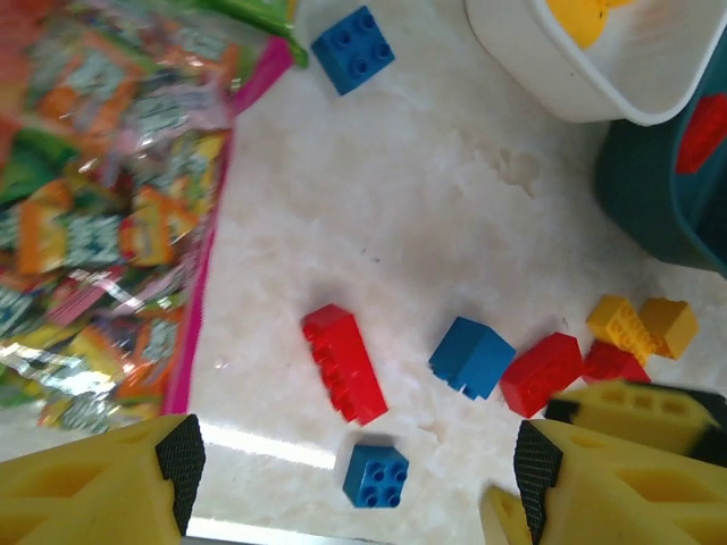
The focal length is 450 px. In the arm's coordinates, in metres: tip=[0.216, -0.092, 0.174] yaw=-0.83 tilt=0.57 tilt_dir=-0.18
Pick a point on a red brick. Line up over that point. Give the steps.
Red brick: at (543, 371)
Going straight down, the gripper lands at: (219, 306)
Error right in the image ≈ 0.219 m
Error up in the image ≈ -0.061 m
Image right, in the arm's axes = (cos(yaw), sin(yaw)) = (cos(-0.83), sin(-0.83)) = (0.675, -0.738)
Image up, in the arm's axes = (-sin(yaw), cos(yaw)) = (0.738, 0.675)
Move = error right × image right + error up × image up = 0.219 × (0.675, -0.738) + (-0.061) × (0.738, 0.675) = (0.103, -0.203) m
Goal = tip + move = (0.216, -0.092) + (0.103, -0.203) = (0.319, -0.295) m
Length of the move = √(0.103² + (-0.203)²) = 0.228 m
Lined up before the move (within 0.02 m)? 0.228 ≥ 0.02, so no
